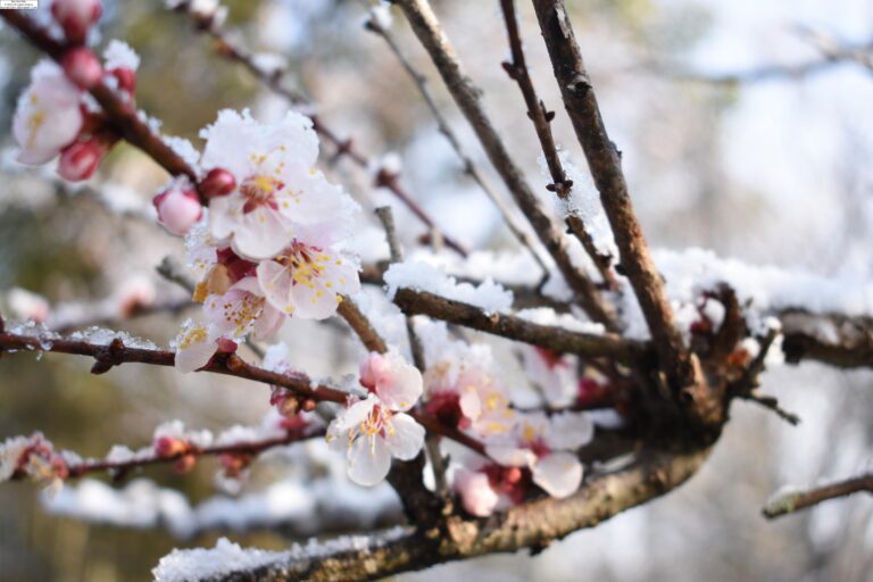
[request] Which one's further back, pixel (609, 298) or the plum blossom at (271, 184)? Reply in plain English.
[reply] Pixel (609, 298) is deeper.
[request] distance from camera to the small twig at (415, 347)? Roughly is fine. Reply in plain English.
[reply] Roughly 23 cm from the viewpoint.
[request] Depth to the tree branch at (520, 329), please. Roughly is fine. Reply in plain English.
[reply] It's 22 cm away.
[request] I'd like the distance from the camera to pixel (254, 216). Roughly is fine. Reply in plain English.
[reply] It's 17 cm away.
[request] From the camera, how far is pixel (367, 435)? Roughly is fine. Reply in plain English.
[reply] It's about 21 cm away.
